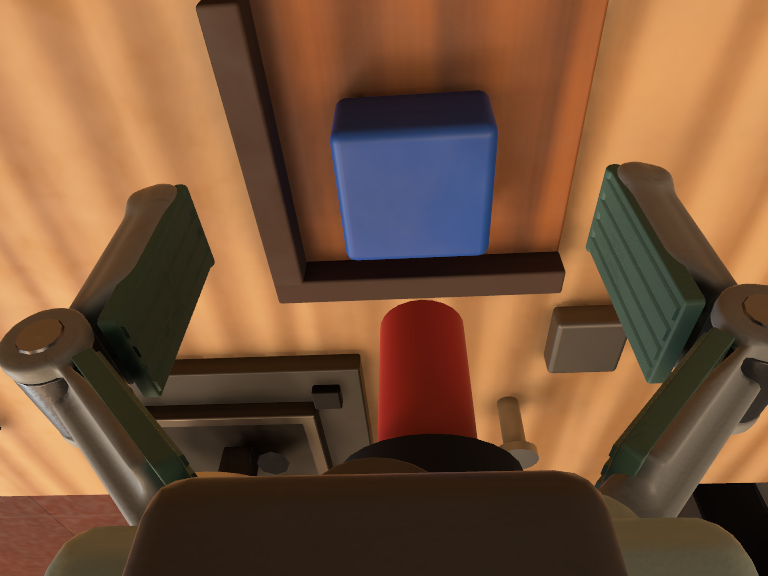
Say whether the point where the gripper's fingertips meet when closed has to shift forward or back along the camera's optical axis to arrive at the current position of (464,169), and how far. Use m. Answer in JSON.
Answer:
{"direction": "forward", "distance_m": 0.136}

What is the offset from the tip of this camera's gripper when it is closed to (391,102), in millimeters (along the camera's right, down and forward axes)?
(1, -77, 145)

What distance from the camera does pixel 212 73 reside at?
11.70 inches

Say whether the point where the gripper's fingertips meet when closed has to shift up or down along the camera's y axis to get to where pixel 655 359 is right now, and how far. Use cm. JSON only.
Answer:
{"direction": "down", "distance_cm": 3.2}

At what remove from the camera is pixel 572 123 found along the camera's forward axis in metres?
0.302

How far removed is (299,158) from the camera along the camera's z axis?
31.9 cm

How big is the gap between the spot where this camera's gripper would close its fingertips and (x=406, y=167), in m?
0.142

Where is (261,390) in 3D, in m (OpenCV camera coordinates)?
(-0.105, 0.088, 0.470)

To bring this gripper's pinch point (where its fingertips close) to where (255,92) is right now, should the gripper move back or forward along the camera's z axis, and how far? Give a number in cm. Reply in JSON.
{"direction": "forward", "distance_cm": 13.4}

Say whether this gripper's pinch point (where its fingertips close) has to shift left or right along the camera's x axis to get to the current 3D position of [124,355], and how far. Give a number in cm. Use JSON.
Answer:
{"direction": "left", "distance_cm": 5.2}

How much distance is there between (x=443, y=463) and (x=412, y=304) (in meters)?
0.075

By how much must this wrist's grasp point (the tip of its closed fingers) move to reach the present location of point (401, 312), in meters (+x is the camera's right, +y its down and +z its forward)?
(0.004, 0.028, 0.074)

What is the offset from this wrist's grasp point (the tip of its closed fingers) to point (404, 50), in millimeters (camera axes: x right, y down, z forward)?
(8, -101, 140)

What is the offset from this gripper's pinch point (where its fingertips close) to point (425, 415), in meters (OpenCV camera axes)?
(0.010, 0.059, 0.039)

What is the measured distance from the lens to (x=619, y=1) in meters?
0.269

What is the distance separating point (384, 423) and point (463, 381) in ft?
0.103

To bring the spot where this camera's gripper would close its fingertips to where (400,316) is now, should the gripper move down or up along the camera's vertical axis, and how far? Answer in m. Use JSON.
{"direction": "down", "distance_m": 0.029}

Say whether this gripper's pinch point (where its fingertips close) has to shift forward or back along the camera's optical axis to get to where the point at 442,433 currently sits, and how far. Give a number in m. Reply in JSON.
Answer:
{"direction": "forward", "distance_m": 0.035}

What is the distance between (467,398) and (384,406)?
0.093 feet

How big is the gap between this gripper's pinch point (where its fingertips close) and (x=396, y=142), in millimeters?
137
